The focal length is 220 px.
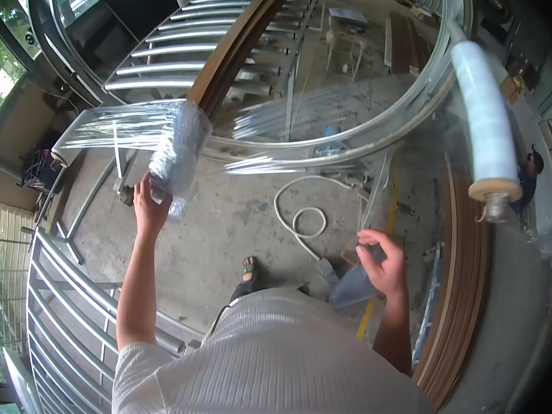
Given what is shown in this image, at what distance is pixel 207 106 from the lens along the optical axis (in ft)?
1.83

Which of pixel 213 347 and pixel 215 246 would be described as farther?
pixel 215 246

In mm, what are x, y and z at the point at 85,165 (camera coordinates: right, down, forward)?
(-2097, -457, 1687)

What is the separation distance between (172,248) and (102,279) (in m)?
0.89

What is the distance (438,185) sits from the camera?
1520 millimetres

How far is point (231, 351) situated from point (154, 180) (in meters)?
0.43

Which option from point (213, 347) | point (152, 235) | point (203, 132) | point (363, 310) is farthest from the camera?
point (363, 310)

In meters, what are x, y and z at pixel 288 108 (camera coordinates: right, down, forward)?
(0.075, -0.536, 1.098)

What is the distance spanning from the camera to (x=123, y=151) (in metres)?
1.38

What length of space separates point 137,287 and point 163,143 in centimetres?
35.5

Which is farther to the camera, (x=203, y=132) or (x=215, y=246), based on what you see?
(x=215, y=246)

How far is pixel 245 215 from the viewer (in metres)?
1.54

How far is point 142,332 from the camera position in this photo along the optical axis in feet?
0.96

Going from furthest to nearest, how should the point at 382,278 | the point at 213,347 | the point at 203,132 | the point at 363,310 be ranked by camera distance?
the point at 363,310, the point at 203,132, the point at 382,278, the point at 213,347

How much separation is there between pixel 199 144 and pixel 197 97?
13.7 cm

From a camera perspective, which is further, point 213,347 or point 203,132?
point 203,132

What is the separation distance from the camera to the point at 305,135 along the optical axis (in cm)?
170.2

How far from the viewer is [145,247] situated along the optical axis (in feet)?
1.28

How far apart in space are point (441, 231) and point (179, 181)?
187.5cm

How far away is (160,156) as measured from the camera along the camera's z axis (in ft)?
1.57

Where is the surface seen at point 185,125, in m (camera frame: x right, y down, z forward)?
(-0.229, -0.207, 0.492)

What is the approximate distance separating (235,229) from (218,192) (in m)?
0.31

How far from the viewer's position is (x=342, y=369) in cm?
20.6
